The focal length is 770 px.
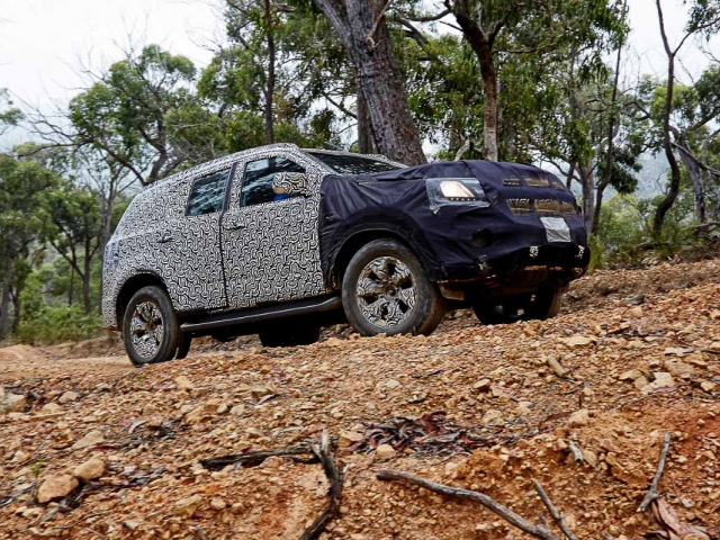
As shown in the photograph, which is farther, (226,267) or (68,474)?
(226,267)

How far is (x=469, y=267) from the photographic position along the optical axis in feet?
18.1

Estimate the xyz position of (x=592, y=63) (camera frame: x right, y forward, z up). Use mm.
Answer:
(4078, 13597, 3627)

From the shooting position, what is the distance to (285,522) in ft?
9.63

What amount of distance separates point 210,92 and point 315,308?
19.4m

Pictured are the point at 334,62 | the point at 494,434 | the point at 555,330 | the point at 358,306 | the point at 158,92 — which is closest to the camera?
the point at 494,434

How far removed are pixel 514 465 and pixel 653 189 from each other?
38190 mm

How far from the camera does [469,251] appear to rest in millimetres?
5546

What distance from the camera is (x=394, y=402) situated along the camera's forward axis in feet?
12.7

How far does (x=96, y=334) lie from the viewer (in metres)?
18.9

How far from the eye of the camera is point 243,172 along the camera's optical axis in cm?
716

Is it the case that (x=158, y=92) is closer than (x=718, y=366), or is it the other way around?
(x=718, y=366)

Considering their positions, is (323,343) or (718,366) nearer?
(718,366)

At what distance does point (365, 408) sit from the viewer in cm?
384

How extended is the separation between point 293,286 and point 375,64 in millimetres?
5288

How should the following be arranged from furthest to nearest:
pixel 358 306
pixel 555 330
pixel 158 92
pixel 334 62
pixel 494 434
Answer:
pixel 158 92 > pixel 334 62 > pixel 358 306 > pixel 555 330 > pixel 494 434

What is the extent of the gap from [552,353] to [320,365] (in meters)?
1.48

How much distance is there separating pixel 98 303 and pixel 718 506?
148 feet

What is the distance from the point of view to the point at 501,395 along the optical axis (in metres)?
3.72

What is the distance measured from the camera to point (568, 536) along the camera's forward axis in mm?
2501

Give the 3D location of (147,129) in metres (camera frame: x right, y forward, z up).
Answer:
(-8.16, 29.31, 5.39)

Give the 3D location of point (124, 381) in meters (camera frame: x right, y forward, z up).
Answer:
(-1.73, 5.59, -0.82)

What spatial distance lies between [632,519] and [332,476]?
1128mm
